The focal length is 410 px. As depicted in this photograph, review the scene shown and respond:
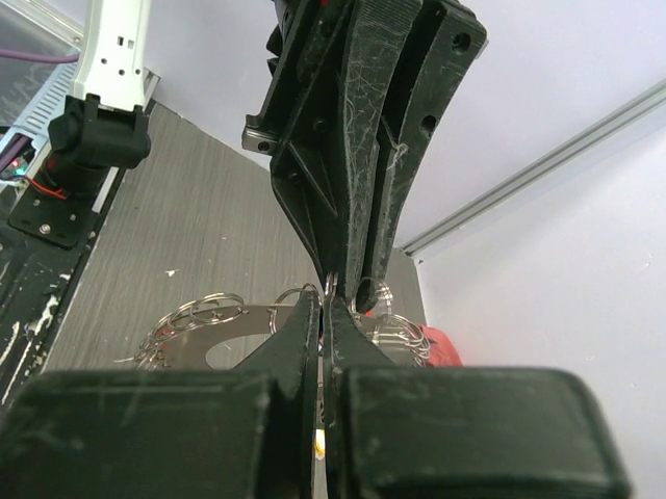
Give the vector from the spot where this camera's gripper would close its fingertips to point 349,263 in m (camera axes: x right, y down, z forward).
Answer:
(0.011, -0.014, 0.010)

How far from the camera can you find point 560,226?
829 millimetres

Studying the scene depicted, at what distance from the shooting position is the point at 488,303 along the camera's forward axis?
2.903ft

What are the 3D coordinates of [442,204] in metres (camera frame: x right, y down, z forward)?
(0.283, -0.123, 1.004)

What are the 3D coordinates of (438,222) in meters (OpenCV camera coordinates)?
(0.286, -0.080, 1.051)

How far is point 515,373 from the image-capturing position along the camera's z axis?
3.5 cm

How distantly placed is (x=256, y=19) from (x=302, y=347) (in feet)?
2.312

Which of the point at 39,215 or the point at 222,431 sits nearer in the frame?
the point at 222,431

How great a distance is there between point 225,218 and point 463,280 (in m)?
0.576

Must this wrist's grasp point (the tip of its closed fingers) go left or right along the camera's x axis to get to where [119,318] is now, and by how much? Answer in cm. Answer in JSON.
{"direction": "left", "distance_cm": 24.5}

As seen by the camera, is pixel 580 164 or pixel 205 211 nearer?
pixel 205 211

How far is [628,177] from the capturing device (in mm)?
766

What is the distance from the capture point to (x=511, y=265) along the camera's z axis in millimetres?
879

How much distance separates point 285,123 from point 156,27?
623 mm

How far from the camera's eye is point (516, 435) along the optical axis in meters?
0.032

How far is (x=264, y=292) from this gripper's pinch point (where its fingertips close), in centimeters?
52.4

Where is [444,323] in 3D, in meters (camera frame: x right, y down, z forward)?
(0.273, 0.162, 0.950)

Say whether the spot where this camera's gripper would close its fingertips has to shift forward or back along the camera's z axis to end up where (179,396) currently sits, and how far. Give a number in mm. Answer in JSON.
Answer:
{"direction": "back", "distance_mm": 116}

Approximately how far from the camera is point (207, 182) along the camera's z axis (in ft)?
2.288

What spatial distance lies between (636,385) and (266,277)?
1.996ft

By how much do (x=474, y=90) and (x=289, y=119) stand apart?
0.698 m

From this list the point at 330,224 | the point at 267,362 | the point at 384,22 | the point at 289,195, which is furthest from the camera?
the point at 289,195

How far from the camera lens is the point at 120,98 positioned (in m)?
0.429

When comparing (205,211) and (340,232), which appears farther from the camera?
(205,211)

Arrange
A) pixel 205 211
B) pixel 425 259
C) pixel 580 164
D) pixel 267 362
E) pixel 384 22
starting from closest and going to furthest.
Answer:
1. pixel 267 362
2. pixel 384 22
3. pixel 205 211
4. pixel 580 164
5. pixel 425 259

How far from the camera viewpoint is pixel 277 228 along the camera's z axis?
76.6cm

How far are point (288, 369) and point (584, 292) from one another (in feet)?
2.686
